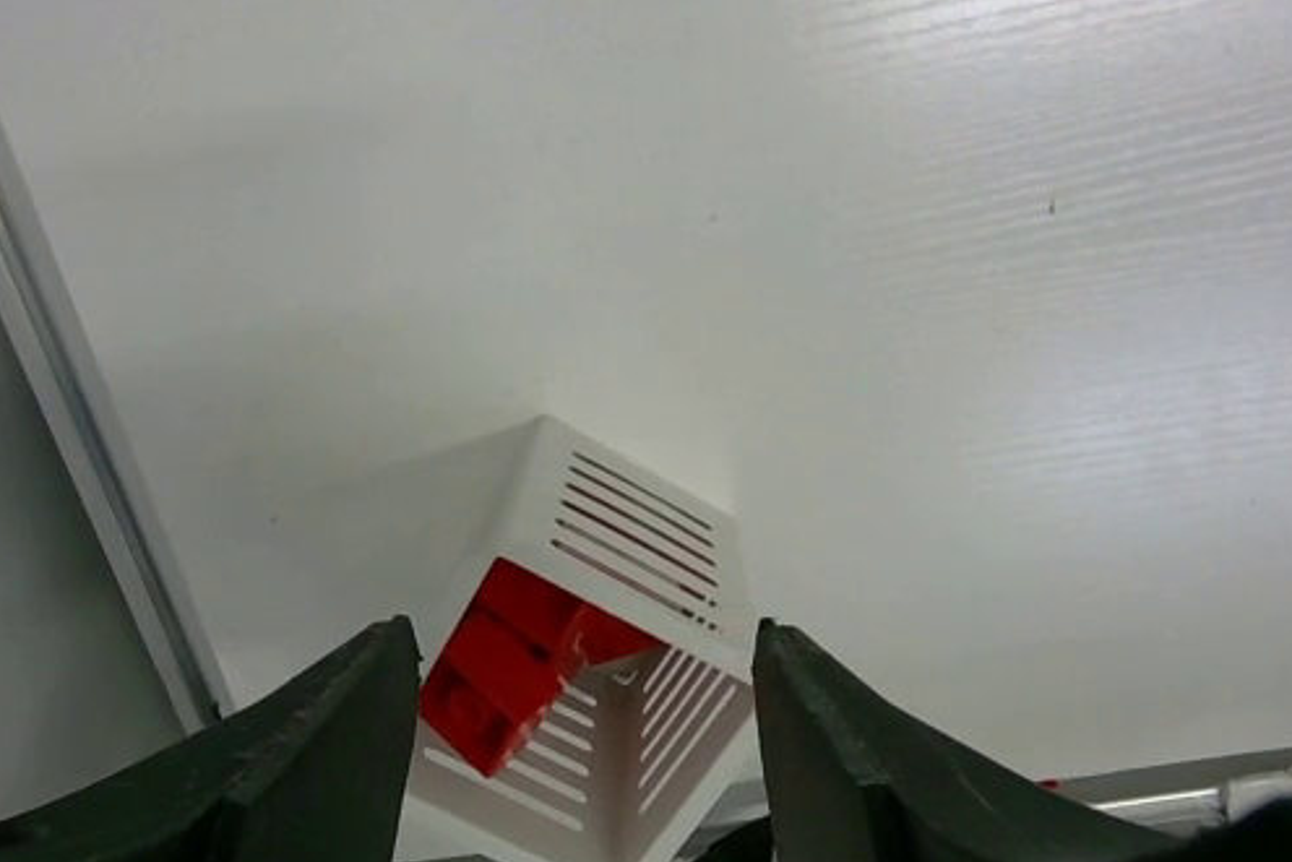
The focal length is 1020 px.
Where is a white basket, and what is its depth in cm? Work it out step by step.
Pixel: (636, 751)
Edges: (484, 853), (686, 495)
Apparent span = √((686 - 484)² + (853 - 495)²) = 411 px
True span ≈ 12.6 cm
Depth = focal length · true span / apparent span = 1020 · 12.6 / 411 = 31.3 cm
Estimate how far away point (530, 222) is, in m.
0.31
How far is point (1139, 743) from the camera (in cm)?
37.4
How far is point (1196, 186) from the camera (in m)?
0.30
